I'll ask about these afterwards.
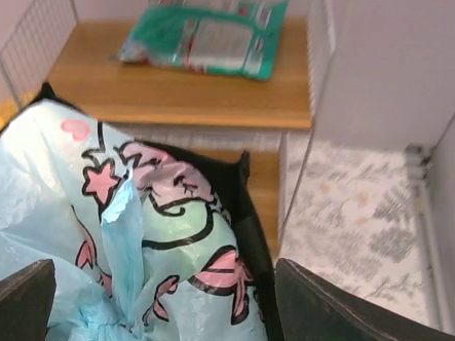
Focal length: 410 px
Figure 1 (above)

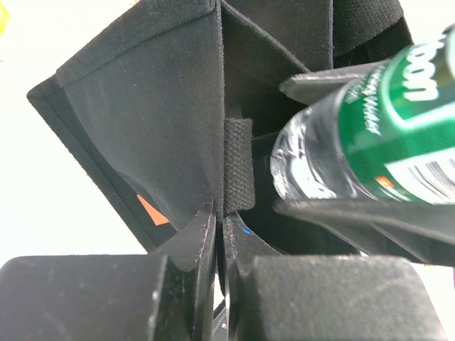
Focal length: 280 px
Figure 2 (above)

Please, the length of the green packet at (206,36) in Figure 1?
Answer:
15.9 centimeters
